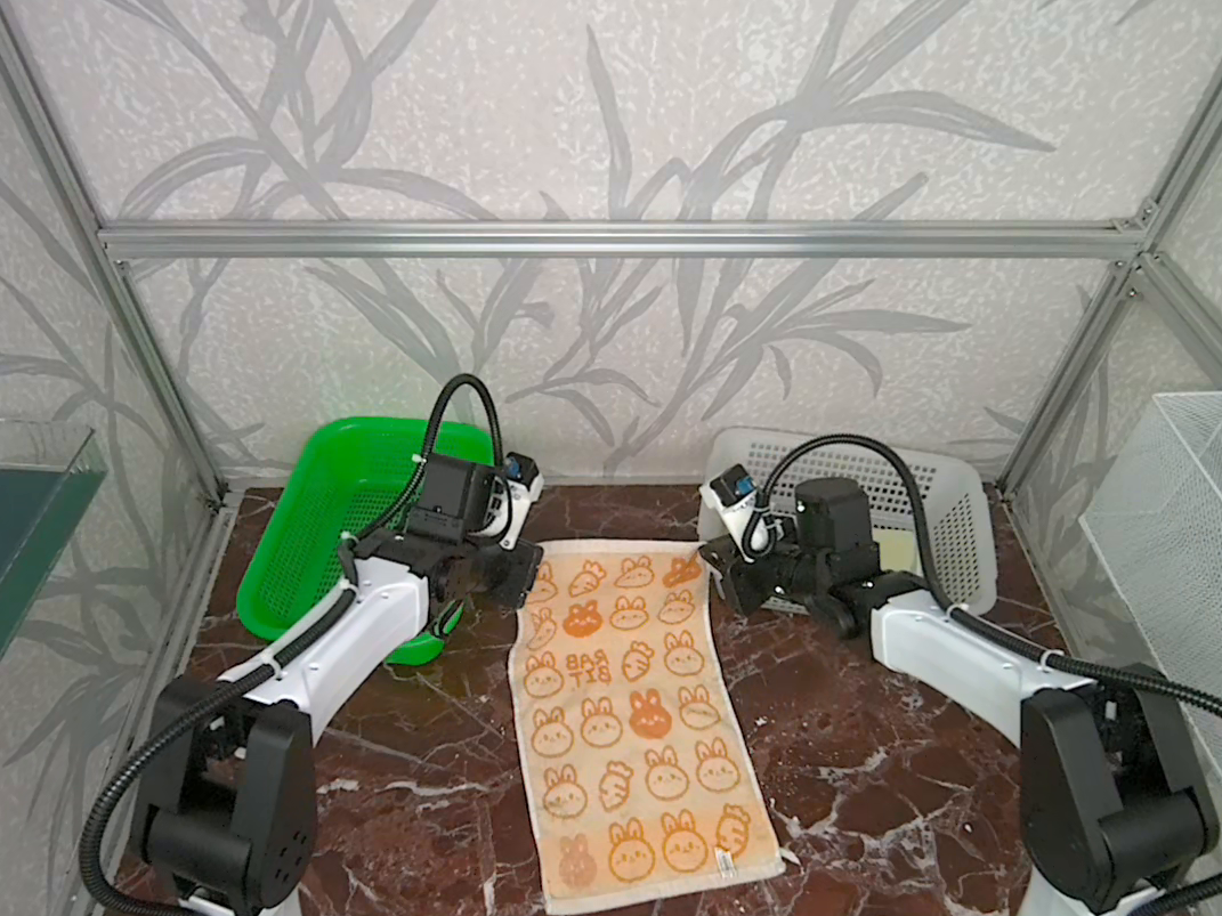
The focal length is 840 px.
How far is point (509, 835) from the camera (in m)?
0.905
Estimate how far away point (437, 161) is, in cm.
91.9
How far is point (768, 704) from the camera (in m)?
1.011
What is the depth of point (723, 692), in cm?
101.0
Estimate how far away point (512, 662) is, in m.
1.027
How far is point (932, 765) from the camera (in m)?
0.962
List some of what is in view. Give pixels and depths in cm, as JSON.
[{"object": "aluminium frame crossbar", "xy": [1127, 243], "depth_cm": 96.4}]
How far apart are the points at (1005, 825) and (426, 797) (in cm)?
63.5
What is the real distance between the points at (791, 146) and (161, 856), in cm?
89.2
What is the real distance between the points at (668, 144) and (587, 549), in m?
0.450
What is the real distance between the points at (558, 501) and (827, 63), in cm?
62.8
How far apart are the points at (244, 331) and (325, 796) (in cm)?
59.5
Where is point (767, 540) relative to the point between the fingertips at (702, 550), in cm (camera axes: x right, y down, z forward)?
4.9, -0.9, -10.9
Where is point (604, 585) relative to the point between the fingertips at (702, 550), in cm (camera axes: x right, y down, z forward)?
-11.0, 4.1, 2.8
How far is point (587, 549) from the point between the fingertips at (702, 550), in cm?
13.0
